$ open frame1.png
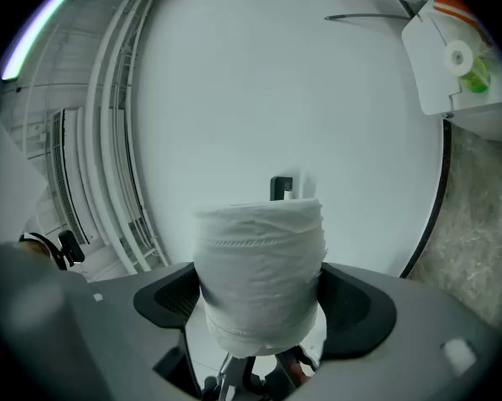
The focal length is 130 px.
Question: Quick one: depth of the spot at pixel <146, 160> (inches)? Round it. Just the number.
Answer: 35

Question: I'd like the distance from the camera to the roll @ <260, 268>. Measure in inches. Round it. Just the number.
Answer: 3

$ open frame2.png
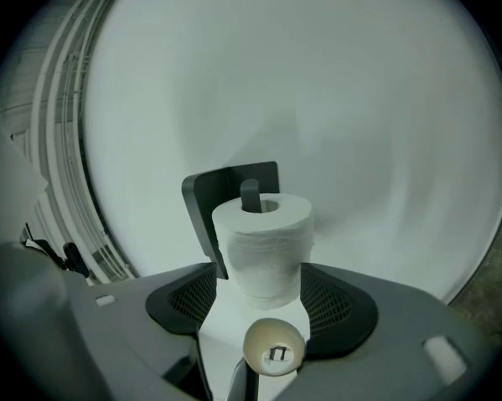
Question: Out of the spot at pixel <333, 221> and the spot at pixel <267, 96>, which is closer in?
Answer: spot at pixel <267, 96>

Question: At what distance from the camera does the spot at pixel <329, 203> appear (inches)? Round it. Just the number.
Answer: 6

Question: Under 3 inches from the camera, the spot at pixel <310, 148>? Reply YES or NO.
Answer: NO.

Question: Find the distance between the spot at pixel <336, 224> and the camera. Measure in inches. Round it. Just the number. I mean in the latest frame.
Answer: 7

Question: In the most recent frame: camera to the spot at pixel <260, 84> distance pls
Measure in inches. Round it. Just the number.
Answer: 5

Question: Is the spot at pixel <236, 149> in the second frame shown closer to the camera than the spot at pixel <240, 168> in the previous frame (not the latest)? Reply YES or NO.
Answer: YES.

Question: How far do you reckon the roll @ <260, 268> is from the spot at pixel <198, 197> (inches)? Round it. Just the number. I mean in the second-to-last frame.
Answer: 32

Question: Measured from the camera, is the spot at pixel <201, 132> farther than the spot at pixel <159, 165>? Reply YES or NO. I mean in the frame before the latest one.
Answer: NO.

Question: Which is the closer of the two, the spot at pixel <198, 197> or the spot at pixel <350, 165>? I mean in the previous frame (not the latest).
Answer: spot at pixel <350, 165>

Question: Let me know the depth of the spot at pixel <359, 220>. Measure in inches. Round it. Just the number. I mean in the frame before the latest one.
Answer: 20

